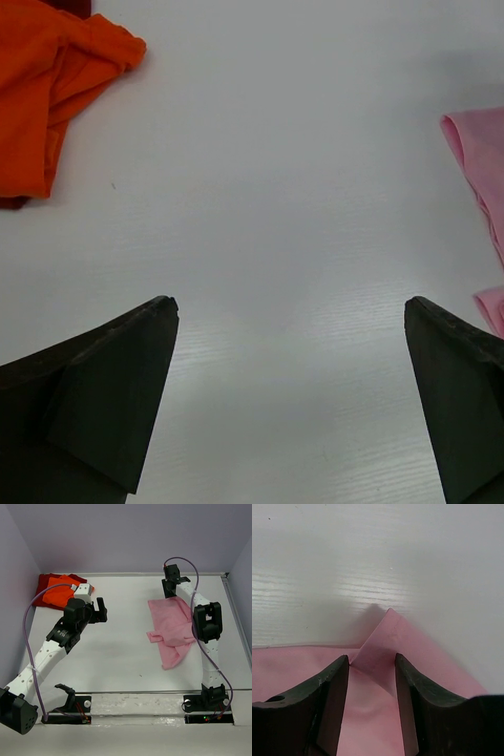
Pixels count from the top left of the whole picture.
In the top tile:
The orange shirt @ column 21, row 84 is at a depth of 33.0 centimeters.
Measured sideways from the fingers, the position of the orange shirt @ column 21, row 84 is 22.5 centimeters to the left.
